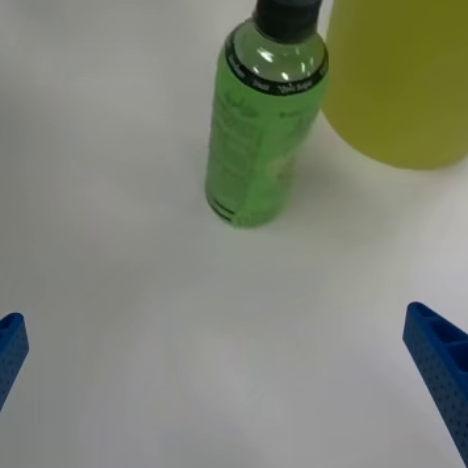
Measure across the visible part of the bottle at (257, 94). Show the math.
Physical size ~ 5.9 cm
Endpoints: (214, 90), (320, 102)
Apparent size = sqrt((320 - 214)**2 + (102 - 90)**2) = 107 px
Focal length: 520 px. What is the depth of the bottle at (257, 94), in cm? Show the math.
Depth = focal length * physical size / apparent size = 520 * 5.9 / 107 = 28.7 cm
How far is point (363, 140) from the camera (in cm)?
42.9
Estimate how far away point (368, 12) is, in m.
0.34
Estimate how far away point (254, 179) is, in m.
0.33
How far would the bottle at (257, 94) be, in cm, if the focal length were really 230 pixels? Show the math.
Depth = focal length * physical size / apparent size = 230 * 5.9 / 107 = 12.7 cm
